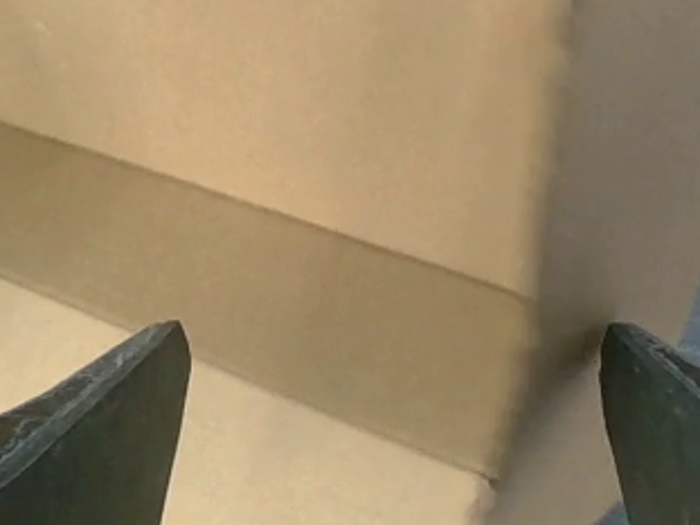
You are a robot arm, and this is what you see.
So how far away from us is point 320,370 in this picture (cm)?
The camera is 29.2 cm from point 320,370.
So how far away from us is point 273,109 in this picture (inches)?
I'd say 10.5 in.
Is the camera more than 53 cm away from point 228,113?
no
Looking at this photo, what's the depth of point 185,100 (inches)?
11.2 in from the camera.
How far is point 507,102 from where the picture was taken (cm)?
That's 21.9 cm.
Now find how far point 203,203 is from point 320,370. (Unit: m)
Somewhere around 0.073 m.
